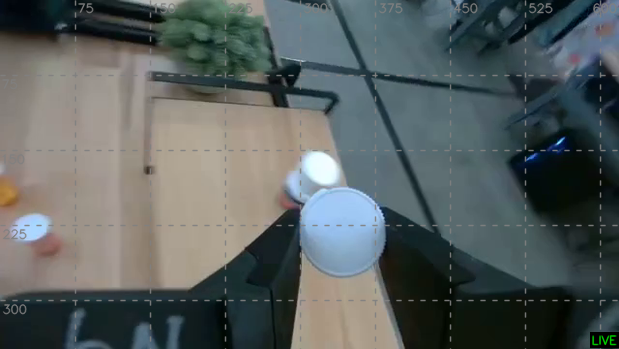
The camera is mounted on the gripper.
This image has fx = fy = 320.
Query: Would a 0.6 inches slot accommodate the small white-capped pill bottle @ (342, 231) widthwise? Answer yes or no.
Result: no
